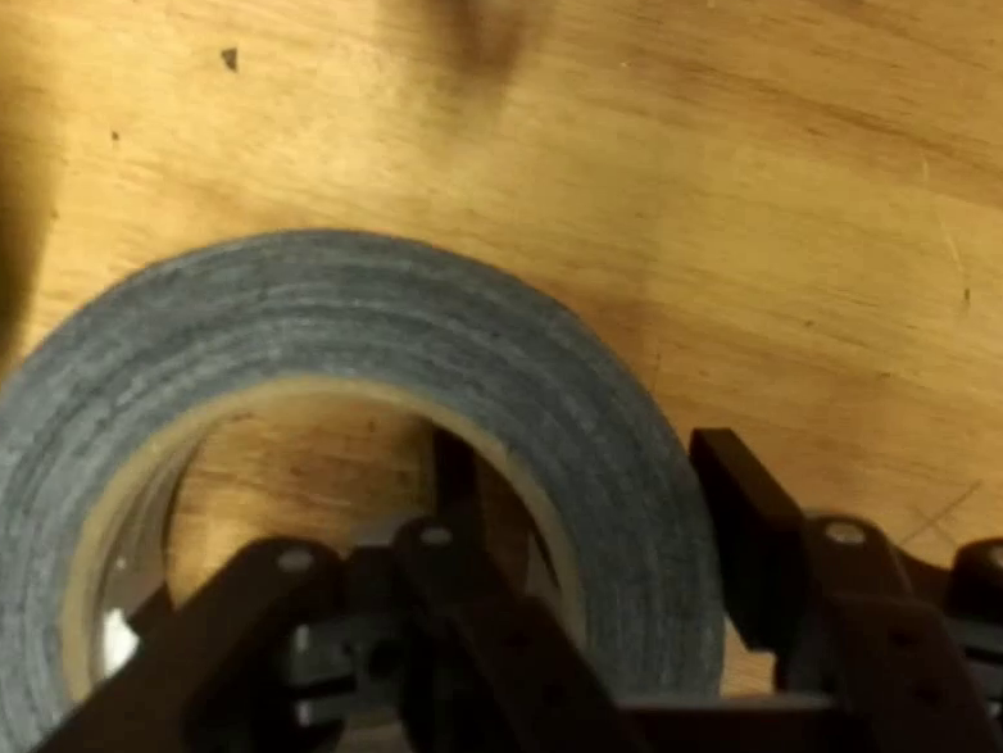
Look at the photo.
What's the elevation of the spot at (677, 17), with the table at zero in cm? 0.0 cm.
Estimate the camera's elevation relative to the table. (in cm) 19.3 cm.
